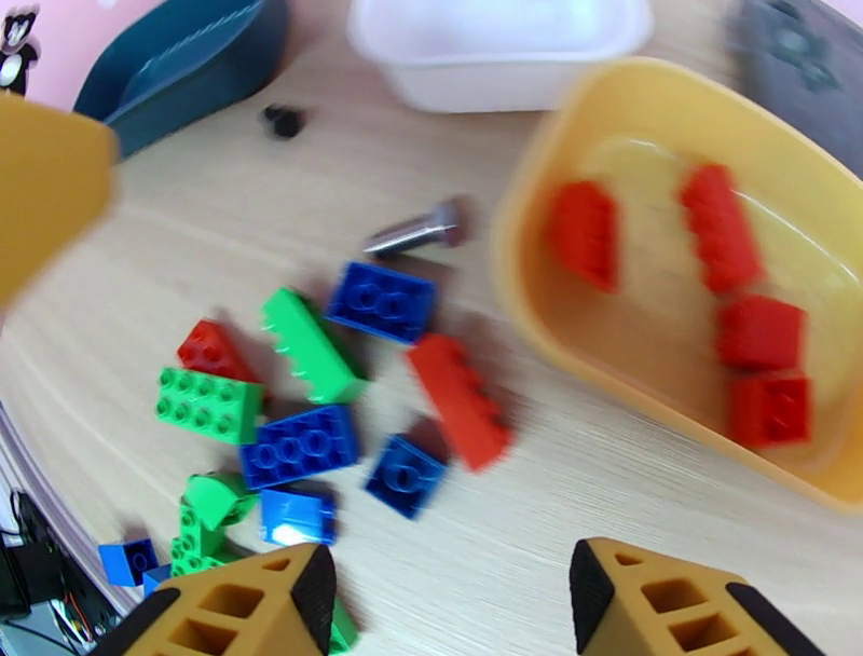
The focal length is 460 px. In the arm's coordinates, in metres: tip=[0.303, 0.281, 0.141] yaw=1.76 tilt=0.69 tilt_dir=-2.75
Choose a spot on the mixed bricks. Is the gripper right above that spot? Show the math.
Mixed bricks: pixel (301, 443)
Spot straight below the gripper: (494, 488)
Error right in the image: about -0.095 m
Error up in the image: about 0.022 m
Image right, in the arm's axes = (cos(yaw), sin(yaw)) = (cos(1.76), sin(1.76)) = (-0.188, 0.982)
Image up, in the arm's axes = (-sin(yaw), cos(yaw)) = (-0.982, -0.188)
Move = error right * image right + error up * image up = -0.095 * (-0.188, 0.982) + 0.022 * (-0.982, -0.188) = (-0.004, -0.097) m
Target = tip + move = (0.303, 0.281) + (-0.004, -0.097) = (0.299, 0.184) m
Length of the move = sqrt((-0.004)^2 + (-0.097)^2) = 0.097 m
Lined up (within 0.02 m)? 0.097 >= 0.02, so no
